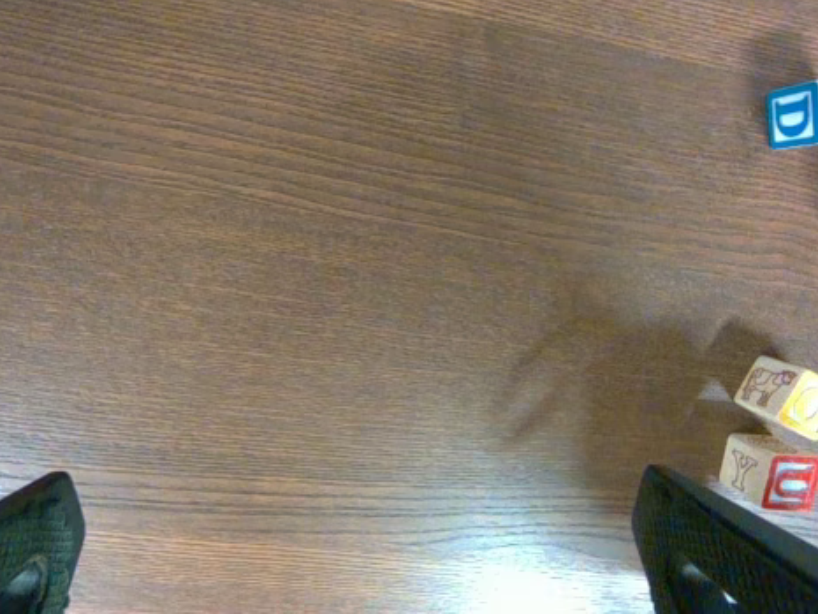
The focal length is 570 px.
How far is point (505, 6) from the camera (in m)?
0.277
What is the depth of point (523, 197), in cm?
29.1
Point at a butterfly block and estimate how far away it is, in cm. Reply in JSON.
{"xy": [788, 394], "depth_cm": 29.1}
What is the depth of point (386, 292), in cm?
29.0
